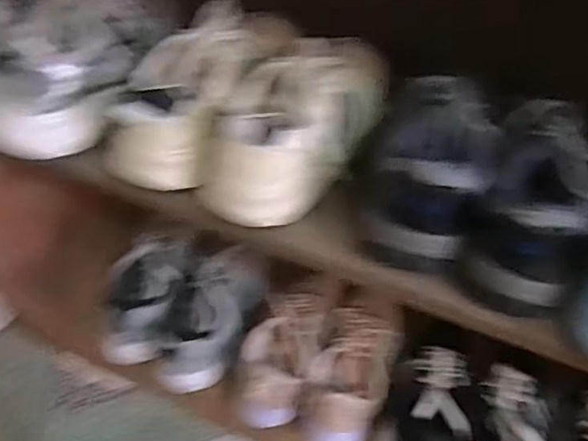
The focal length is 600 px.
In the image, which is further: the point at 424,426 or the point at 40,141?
the point at 424,426

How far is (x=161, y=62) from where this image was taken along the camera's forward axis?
0.536 meters

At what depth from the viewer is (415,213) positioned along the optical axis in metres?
0.471

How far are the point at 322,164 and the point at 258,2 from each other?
1.972ft

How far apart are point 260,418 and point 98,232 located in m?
0.362

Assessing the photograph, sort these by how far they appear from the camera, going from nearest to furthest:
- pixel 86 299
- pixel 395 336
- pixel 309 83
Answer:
pixel 309 83
pixel 395 336
pixel 86 299

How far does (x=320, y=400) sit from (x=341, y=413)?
30 mm

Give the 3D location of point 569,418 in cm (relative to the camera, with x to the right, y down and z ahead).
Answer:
(35.6, 25.4, 76.0)

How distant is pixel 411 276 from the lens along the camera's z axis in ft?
1.688

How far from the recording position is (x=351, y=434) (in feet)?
2.412

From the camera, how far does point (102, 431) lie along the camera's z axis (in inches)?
33.49

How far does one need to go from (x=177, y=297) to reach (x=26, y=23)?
1.330ft

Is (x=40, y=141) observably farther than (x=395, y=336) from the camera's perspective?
No

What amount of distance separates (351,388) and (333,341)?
64 mm

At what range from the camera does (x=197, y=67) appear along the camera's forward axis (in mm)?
523

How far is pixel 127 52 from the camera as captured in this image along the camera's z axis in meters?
0.563

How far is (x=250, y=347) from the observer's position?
0.777 meters

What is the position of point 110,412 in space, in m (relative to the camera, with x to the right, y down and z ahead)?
(-0.265, 0.277, 0.863)

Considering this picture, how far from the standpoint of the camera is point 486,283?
47.7 centimetres

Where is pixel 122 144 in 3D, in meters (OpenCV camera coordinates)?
(-0.153, -0.068, 0.540)

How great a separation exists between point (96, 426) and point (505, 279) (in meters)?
0.634

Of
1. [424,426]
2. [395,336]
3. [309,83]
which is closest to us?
[309,83]

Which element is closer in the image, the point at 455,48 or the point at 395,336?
the point at 395,336
